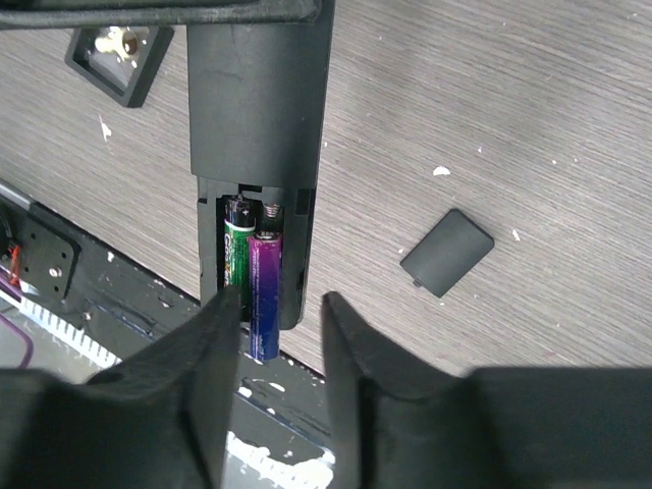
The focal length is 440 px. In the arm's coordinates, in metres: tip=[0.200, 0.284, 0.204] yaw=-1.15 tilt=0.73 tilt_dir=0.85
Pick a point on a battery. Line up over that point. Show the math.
Battery: pixel (266, 243)
Where the gripper would land: (279, 295)
Offset right in the image ≈ 0.000 m
Offset up in the image ≈ 0.020 m
Image right, in the arm's axes = (cos(yaw), sin(yaw)) = (cos(-1.15), sin(-1.15)) = (0.408, -0.913)
Image up, in the arm's axes = (-sin(yaw), cos(yaw)) = (0.913, 0.408)
Move = offset right × image right + offset up × image up = 0.000 × (0.408, -0.913) + 0.020 × (0.913, 0.408) = (0.018, 0.008) m
Target = tip + move = (0.200, 0.284) + (0.018, 0.008) = (0.218, 0.292) m
Distance to move = √(0.018² + 0.008²) = 0.01970 m
Lined up to begin with (within 0.02 m)? 0.01970 < 0.02, so yes
